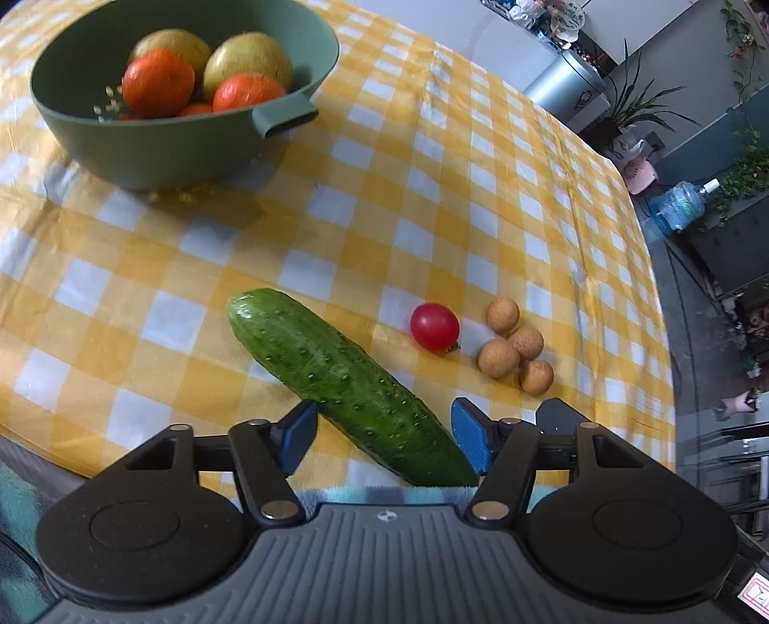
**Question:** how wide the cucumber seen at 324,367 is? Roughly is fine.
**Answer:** 0.03 m

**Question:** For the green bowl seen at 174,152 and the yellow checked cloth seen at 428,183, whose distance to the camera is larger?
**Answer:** the yellow checked cloth

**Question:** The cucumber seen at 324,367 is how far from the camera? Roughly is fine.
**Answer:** 0.15 m

